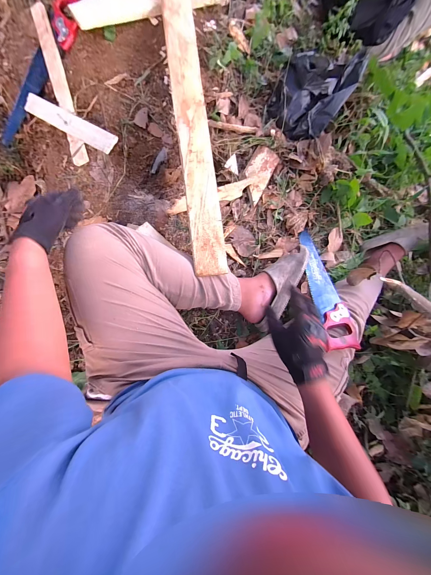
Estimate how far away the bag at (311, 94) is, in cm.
74.3
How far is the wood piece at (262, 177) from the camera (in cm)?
75.9
